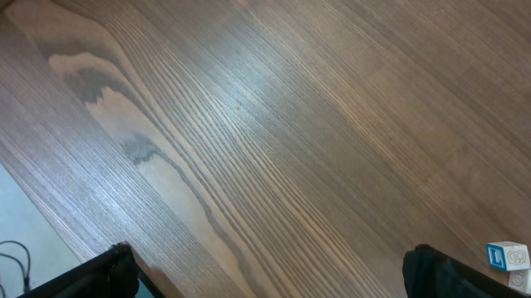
**Question:** How far ahead of the fingertips, in the direction they point, is the blue-edged cube at pixel column 508, row 254, in inches?
**Answer:** 7.8

**Question:** Please say whether the pale cube at pixel column 530, row 281 lies to the right of the robot's hand.
**Answer:** Yep

**Question:** Sideways, where's the blue-edged cube at pixel column 508, row 254 compared to the fingertips, in inches?
**Answer:** 11.6 to the right

**Question:** For the tool to point directly at the pale cube at pixel column 530, row 281, does it move up or down in the camera picture?
**Answer:** down

